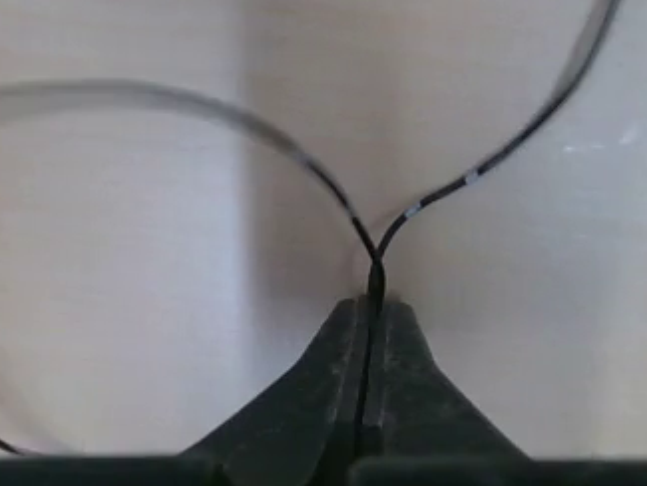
Q1. Camera-to-point (548, 339) range? Use cm. Leave out the unit.
A1. 15.0

Q2. Camera-to-point (323, 299) range? Use cm. Leave out the unit.
A2. 14.9

Q3. Camera-to-point (66, 305) range? Use cm. Leave out the unit.
A3. 15.3

Q4. Camera-to-point (349, 453) range? Use cm. Leave out the unit.
A4. 7.9

